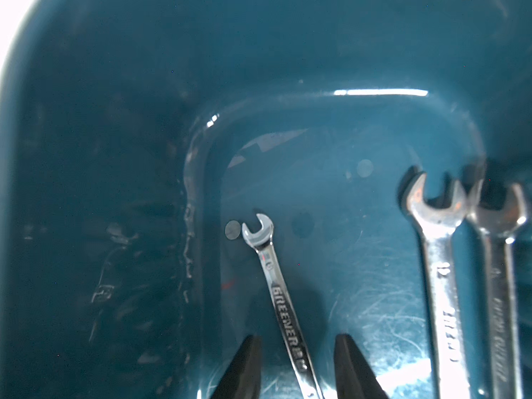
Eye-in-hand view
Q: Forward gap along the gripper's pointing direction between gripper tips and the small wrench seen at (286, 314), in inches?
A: 0.5 in
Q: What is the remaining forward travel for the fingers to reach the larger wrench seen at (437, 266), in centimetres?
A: 2.1 cm
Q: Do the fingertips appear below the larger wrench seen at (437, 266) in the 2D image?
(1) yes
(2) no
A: 1
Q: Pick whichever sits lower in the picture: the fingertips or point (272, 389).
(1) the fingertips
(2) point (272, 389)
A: 2
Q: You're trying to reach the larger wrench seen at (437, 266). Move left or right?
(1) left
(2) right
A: 2
